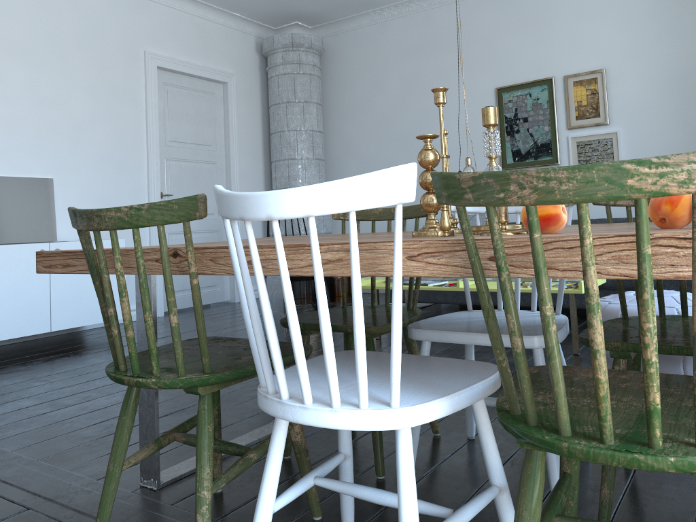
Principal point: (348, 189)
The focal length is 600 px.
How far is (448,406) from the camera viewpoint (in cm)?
105

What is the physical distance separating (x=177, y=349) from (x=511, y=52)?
519 cm

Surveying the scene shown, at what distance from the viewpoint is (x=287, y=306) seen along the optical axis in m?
1.02

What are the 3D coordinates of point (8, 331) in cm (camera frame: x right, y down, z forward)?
(-220, 92, 388)

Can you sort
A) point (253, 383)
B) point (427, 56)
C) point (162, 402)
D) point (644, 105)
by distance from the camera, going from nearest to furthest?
point (162, 402) → point (253, 383) → point (644, 105) → point (427, 56)

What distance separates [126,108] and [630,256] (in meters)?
5.23

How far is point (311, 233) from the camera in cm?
97

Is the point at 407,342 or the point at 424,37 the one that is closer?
the point at 407,342

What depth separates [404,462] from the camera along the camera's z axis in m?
1.01

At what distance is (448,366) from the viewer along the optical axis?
49.7 inches

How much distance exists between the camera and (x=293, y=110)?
6564 millimetres

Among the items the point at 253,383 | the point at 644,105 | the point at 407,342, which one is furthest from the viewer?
the point at 644,105

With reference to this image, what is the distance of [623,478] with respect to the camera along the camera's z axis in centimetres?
169

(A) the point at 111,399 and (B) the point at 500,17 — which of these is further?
(B) the point at 500,17

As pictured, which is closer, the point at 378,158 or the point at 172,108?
the point at 172,108

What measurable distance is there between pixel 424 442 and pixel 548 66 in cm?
439

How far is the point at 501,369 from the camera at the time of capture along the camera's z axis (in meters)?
0.92

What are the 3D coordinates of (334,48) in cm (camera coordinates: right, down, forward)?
(-16, -165, 699)

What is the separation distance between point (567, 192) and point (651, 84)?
498cm

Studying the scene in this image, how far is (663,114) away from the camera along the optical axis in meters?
5.04

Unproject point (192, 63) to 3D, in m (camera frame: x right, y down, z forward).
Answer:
(-1.57, -1.27, 6.04)

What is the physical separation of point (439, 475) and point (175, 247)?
1.06 meters

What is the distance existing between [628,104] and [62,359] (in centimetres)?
481
